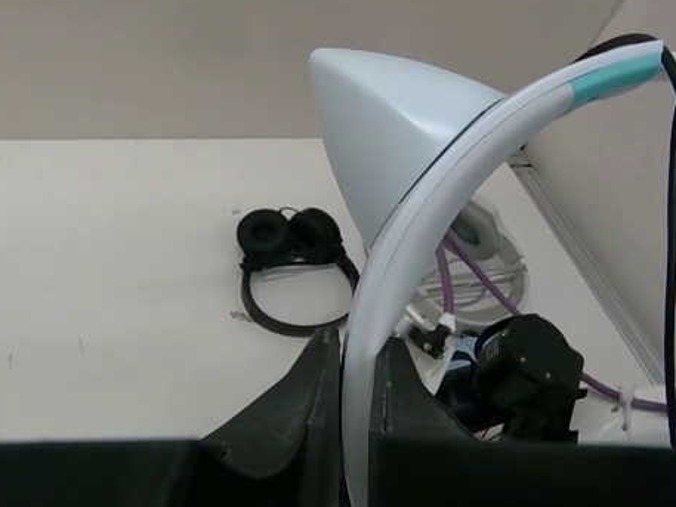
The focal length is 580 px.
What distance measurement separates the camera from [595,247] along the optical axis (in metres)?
0.986

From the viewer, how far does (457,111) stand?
129 mm

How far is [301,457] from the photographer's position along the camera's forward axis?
0.070 meters

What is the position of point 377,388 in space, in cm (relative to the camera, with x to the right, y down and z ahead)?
(0.7, 2.4, 10.3)

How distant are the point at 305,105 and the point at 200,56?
0.175 meters

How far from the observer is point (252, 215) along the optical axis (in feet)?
2.423

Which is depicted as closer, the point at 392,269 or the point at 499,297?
the point at 392,269

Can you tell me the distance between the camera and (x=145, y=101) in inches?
30.89

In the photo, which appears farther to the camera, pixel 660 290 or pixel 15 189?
pixel 660 290

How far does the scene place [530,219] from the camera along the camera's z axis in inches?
37.98

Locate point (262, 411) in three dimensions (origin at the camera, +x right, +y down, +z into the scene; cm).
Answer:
(-1.2, 2.5, 9.1)

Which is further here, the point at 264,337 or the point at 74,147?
the point at 74,147

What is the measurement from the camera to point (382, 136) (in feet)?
0.439

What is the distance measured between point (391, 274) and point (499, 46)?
0.863 m

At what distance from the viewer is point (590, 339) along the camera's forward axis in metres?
0.826

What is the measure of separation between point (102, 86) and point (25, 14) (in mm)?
116

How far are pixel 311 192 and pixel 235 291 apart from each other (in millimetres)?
215

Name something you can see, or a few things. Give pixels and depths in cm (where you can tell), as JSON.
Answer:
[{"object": "ear", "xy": [386, 120], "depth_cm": 13.3}, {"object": "band", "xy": [416, 201]}]
